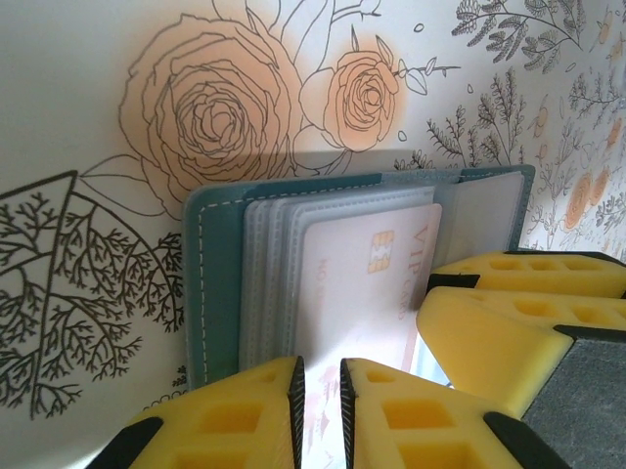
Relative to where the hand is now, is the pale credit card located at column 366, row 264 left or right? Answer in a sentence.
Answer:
Compared with the jaws, the pale credit card located at column 366, row 264 is off to the right.
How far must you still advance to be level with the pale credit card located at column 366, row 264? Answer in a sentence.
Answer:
Along the tool axis, the pale credit card located at column 366, row 264 sits beyond the tool tip by 0.7 inches.
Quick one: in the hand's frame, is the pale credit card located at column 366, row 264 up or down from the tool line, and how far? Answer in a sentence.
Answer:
The up/down move of the end effector in its own frame that lines it up with the pale credit card located at column 366, row 264 is 0.8 inches up.
